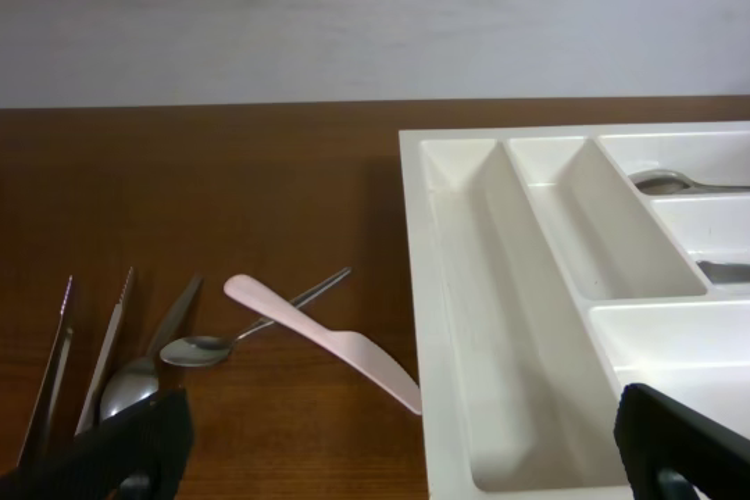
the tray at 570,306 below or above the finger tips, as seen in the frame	Above.
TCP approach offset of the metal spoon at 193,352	0.152 m.
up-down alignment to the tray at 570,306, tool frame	0.071 m down.
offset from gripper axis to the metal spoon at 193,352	0.132 m left / 0.107 m down.
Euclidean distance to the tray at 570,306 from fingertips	0.191 m.
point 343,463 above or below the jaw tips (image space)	Below.
